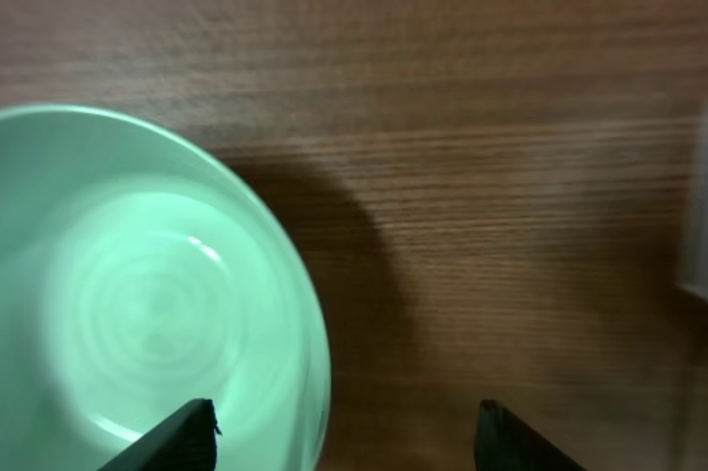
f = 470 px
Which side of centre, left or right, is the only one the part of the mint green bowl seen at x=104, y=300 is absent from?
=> Right
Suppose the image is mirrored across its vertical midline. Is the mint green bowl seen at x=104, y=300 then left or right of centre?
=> Right
